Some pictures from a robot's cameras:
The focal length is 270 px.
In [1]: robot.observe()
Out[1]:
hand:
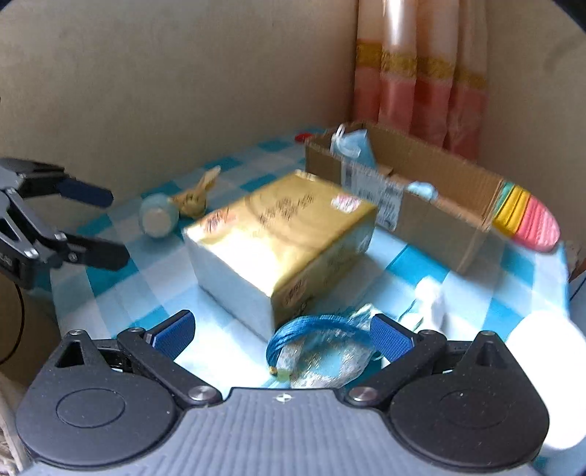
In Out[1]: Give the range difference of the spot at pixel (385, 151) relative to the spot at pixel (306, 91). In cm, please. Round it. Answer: Something like -14cm.
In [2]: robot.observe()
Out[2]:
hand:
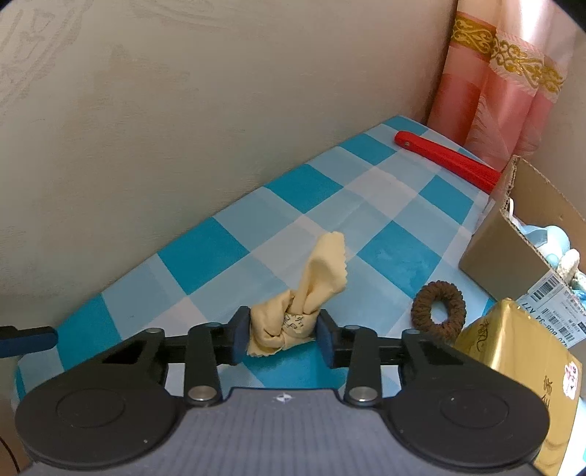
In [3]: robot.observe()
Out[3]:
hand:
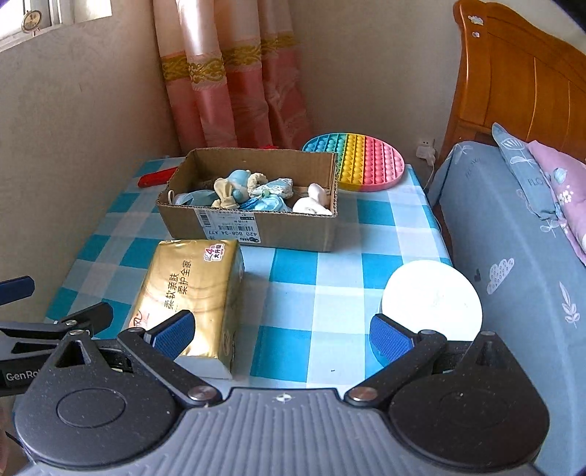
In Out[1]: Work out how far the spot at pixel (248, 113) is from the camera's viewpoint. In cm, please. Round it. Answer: Maybe 44cm.
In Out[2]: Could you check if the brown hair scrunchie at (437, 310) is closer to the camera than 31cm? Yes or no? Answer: Yes.
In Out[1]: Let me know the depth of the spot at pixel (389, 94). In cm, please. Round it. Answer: It's about 46cm away.
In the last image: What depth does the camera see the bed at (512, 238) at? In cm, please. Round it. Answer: 51cm, roughly.
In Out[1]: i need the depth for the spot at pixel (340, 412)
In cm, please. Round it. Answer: About 5cm.
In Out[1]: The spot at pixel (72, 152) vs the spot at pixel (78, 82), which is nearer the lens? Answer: That would be the spot at pixel (78, 82).
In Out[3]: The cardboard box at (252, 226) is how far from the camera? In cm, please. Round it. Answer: Looks like 32cm.
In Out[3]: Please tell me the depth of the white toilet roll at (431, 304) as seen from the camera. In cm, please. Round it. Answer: Estimated at 21cm.
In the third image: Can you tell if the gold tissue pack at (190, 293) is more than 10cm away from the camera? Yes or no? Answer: Yes.
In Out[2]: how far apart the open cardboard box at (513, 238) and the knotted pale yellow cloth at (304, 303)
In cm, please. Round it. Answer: roughly 15cm
